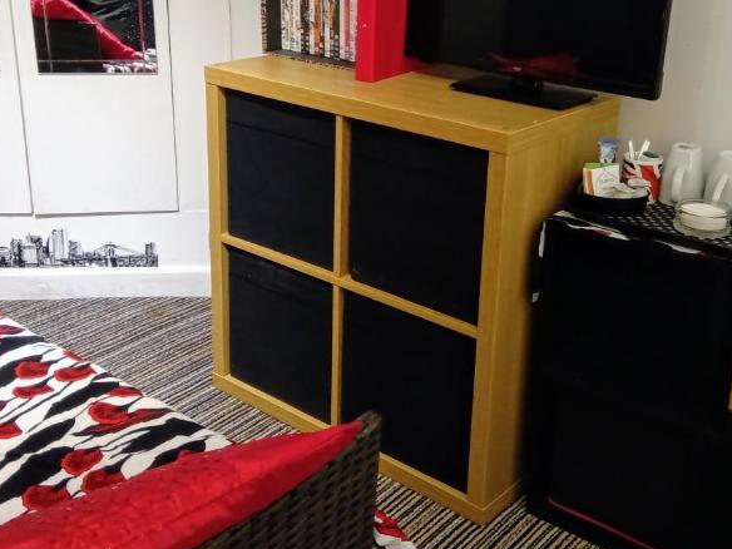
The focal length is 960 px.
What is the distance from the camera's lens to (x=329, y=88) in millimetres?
2160

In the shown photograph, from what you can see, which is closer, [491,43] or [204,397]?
[491,43]

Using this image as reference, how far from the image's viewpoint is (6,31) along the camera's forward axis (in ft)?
9.63

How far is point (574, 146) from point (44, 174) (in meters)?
1.84

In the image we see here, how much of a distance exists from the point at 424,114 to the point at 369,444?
2.81 feet

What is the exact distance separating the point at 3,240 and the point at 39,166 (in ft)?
0.96

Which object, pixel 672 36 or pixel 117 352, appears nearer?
pixel 672 36

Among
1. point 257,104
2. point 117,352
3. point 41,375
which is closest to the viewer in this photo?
point 41,375

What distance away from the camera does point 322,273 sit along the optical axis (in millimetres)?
2300

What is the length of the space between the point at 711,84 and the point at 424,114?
0.63 m

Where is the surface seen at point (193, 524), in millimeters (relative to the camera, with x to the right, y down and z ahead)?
(-197, 284, 1124)

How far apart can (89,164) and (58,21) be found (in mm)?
464

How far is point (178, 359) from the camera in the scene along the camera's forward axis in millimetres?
2863

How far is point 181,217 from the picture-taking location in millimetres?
3184

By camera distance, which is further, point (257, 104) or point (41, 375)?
point (257, 104)

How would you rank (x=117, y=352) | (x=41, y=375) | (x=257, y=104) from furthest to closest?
(x=117, y=352) → (x=257, y=104) → (x=41, y=375)

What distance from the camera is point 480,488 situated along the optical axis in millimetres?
2160

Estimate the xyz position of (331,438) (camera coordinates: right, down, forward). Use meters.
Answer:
(-0.04, 0.21, 1.27)

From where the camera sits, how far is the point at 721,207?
1.88m

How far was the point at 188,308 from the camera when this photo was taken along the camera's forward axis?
3174mm

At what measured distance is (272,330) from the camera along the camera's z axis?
2.51 m

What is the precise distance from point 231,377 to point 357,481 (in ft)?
4.60

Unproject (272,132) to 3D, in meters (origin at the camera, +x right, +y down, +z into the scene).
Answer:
(-0.23, -0.34, 2.30)
